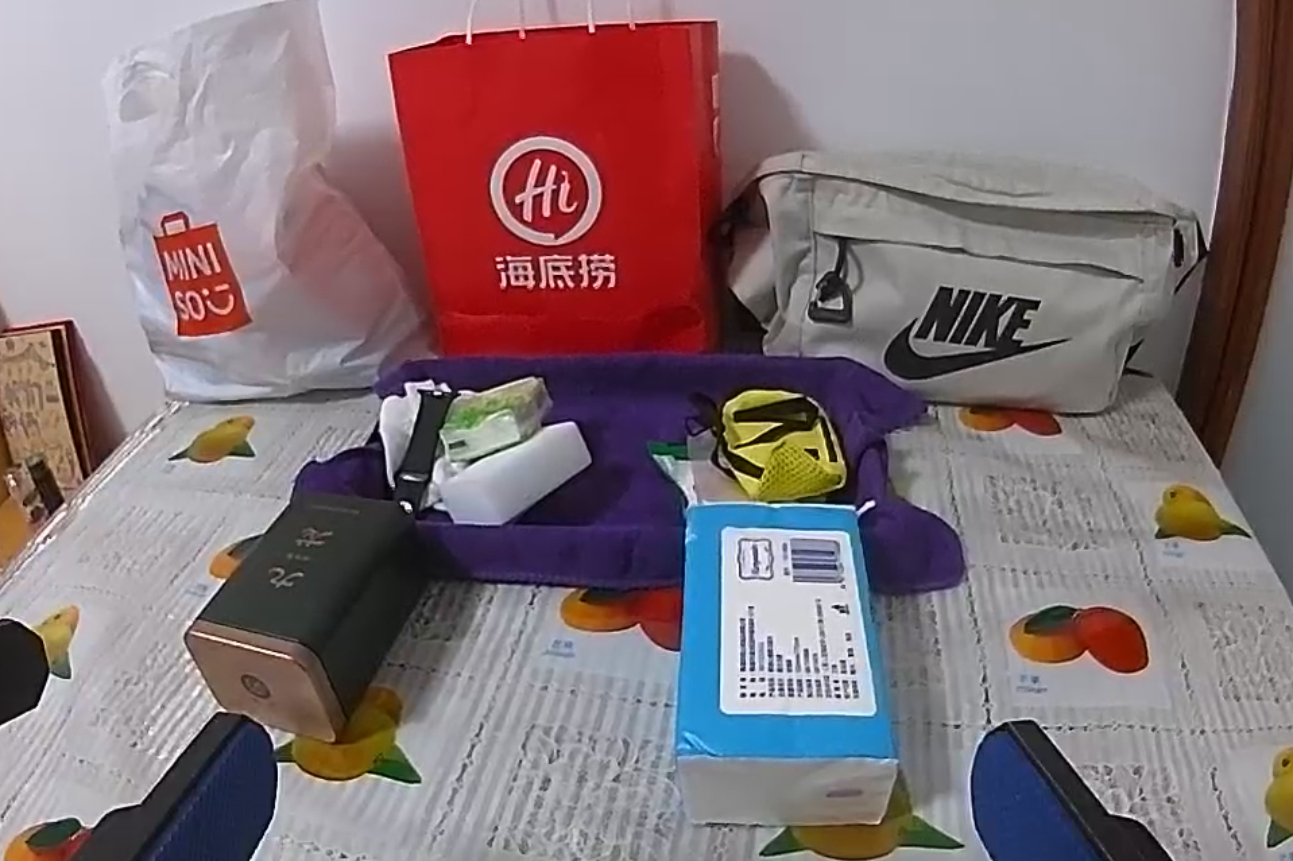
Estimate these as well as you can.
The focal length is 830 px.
**If you need the longer item, which of the white plastic bag at <267, 289> or the blue tissue pack should you not choose?**
the blue tissue pack

**Suppose a gap were cut just big enough for the white plastic bag at <267, 289> to drop through. Could the blue tissue pack be dropped through it?**
yes

